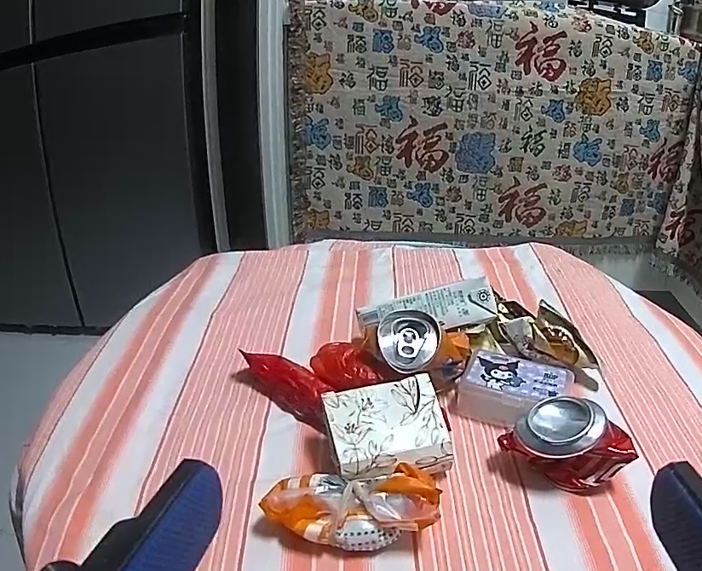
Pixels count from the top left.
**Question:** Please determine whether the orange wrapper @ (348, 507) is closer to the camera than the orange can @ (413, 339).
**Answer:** yep

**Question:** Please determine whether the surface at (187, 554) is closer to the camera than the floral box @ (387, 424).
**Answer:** yep

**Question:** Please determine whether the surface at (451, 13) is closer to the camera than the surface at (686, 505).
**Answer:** nope

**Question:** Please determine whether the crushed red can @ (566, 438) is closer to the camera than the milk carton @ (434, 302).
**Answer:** yep

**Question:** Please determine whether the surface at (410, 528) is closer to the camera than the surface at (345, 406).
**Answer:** yep

